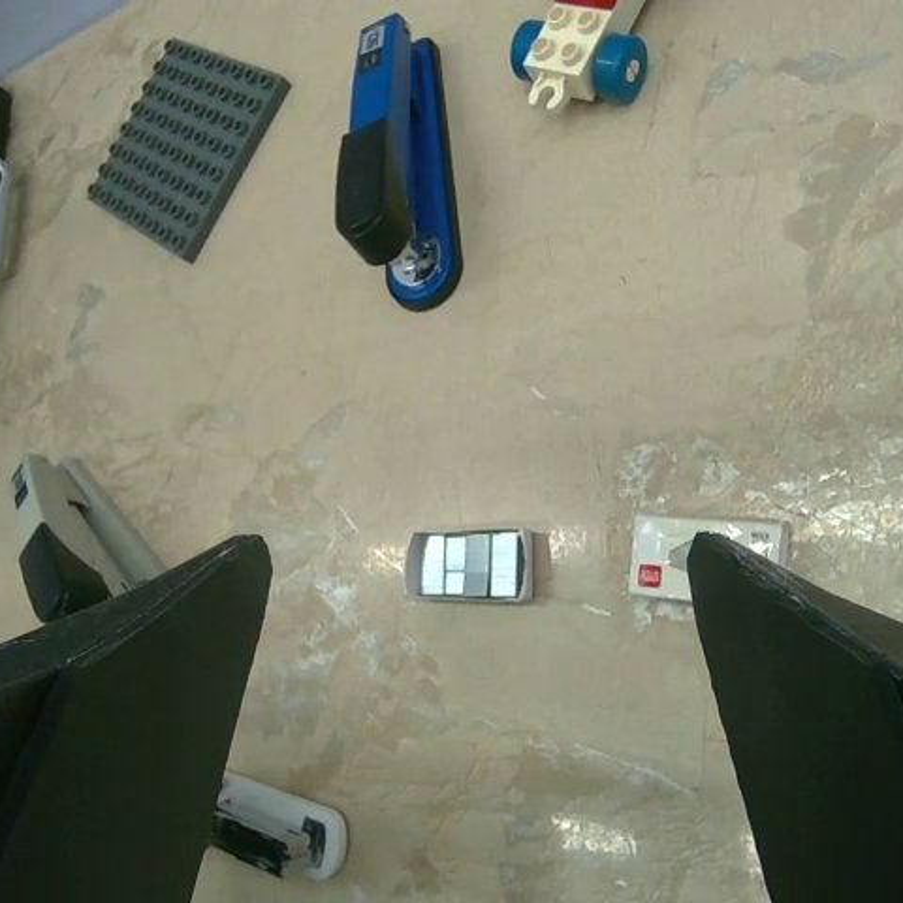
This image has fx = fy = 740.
nearest to tool tip (the grey studded plate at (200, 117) vs the blue stapler): blue stapler
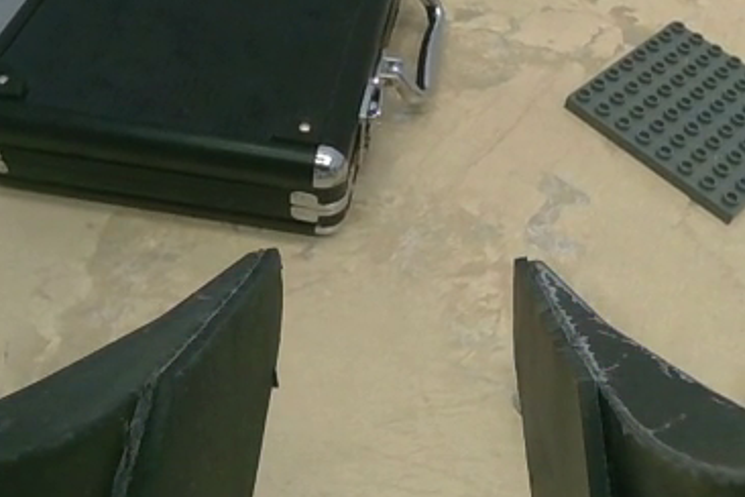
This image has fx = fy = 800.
nearest to tool tip (the black case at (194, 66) vs the grey studded plate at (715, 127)): black case
